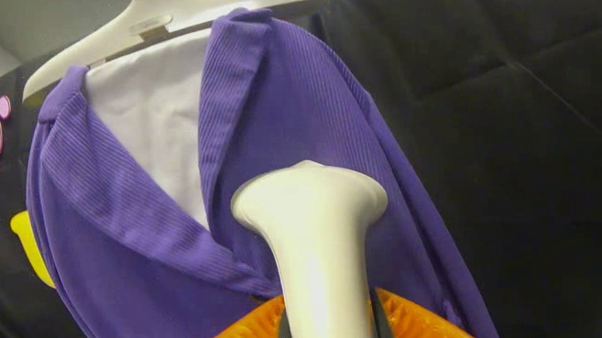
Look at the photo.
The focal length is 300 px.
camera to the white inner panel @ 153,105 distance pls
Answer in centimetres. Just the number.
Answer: 23.8
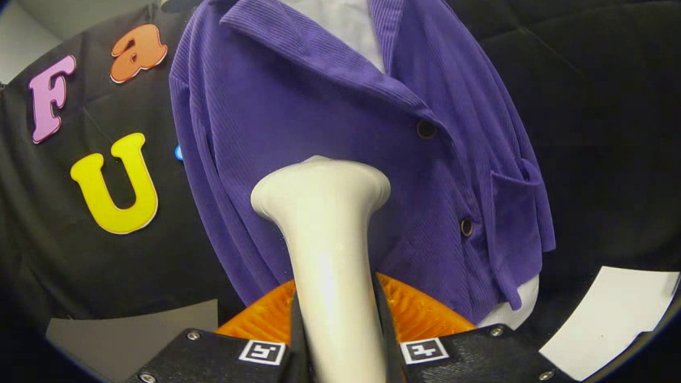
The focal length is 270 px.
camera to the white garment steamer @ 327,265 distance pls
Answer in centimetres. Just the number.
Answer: 12.3
